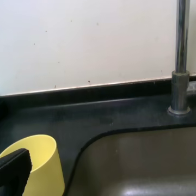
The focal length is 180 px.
the faucet near 180,65 lateral side relative to the gripper = Right.
TCP advance needed to reach the faucet near 180,65 = 28 cm.
